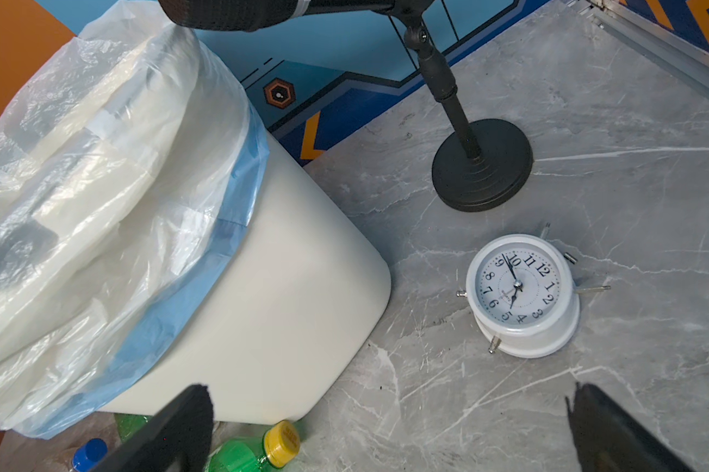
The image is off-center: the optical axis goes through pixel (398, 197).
[request] What is the camera-relative position of the white alarm clock, in m, with the axes x right, y down, z forward?
[reply] (0.106, 0.075, 0.291)
